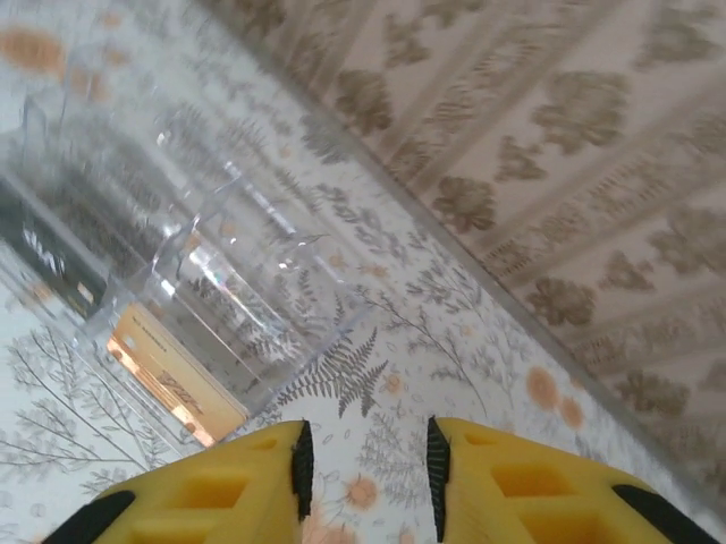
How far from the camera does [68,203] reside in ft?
0.93

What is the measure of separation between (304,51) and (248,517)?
445mm

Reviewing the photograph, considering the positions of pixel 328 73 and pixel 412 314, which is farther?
pixel 328 73

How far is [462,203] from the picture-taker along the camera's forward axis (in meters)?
0.44

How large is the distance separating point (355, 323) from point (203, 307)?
0.377 feet

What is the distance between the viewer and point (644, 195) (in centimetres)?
34.5

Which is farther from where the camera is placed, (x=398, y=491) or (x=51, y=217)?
(x=398, y=491)

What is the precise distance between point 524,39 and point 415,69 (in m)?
0.09

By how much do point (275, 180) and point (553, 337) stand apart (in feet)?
1.08

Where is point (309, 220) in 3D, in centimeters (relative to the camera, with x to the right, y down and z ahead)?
(-4.8, -4.3, 36.8)

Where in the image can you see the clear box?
[244,272]

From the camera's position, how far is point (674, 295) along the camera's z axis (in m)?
0.38

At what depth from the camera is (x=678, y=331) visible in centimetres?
40.1

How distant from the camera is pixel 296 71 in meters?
0.44

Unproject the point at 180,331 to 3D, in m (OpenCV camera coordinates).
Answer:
(-0.120, 0.039, 0.285)

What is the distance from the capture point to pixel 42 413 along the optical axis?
23.5 centimetres

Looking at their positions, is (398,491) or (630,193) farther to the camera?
(630,193)

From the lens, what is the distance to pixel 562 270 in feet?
1.40
